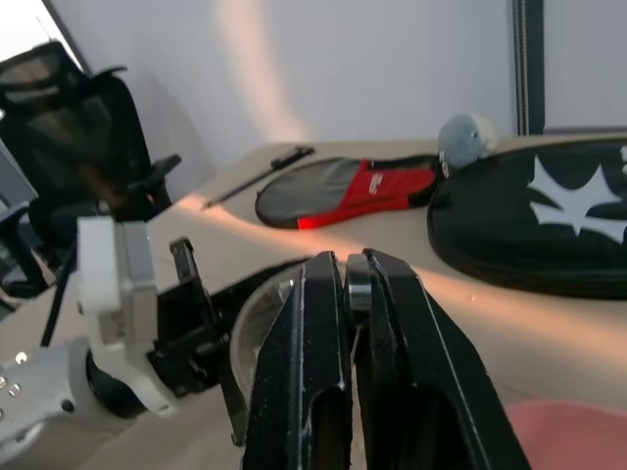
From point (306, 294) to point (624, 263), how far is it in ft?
1.02

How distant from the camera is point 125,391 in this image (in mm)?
216

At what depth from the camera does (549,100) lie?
65.8 centimetres

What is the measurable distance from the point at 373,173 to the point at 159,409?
0.41 m

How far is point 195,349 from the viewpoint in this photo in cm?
20.7

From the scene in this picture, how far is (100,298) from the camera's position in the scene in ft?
0.53

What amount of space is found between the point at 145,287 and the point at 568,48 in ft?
2.39

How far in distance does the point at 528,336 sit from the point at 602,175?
0.19m

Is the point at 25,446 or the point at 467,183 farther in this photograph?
the point at 467,183

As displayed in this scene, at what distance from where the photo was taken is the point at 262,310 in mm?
184

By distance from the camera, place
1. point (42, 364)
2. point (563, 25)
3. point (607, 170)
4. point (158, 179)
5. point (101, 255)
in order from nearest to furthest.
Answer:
point (101, 255) < point (42, 364) < point (607, 170) < point (563, 25) < point (158, 179)

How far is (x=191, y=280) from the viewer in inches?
8.62

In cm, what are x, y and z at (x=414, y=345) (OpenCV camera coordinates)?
(1.7, 1.8, 6.1)

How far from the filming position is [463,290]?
0.34m

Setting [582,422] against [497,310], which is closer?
[582,422]

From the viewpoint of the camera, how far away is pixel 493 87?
2.370ft

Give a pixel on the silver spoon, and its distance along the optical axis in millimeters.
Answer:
[358, 284], 73 millimeters

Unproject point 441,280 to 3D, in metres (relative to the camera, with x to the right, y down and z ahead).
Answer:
(0.123, 0.043, 0.359)
